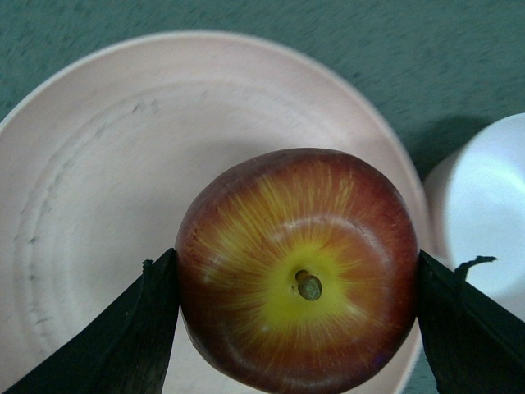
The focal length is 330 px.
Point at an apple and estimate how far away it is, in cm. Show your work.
Location: (296, 245)
Edges: (177, 270), (416, 270)
Size in pixels = 416 - 177 = 239 px
Real size: about 6.6 cm
Distance from the camera = focal length * real size / size in pixels = 330 * 6.6 / 239 = 9.1 cm
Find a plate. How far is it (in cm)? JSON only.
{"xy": [110, 149], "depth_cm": 17.1}
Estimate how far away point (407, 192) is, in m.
0.17
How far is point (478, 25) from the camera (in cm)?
23.1
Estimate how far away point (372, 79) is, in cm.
21.1
